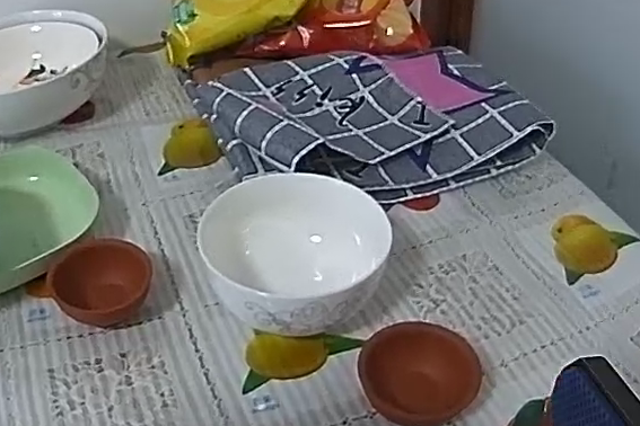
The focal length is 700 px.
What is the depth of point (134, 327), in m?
0.452
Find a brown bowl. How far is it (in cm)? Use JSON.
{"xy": [417, 371], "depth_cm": 39.5}
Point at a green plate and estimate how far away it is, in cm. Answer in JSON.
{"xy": [41, 203], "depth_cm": 55.9}
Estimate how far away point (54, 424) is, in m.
0.385
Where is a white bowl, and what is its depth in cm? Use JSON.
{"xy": [291, 249], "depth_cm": 48.8}
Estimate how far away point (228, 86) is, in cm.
61.8
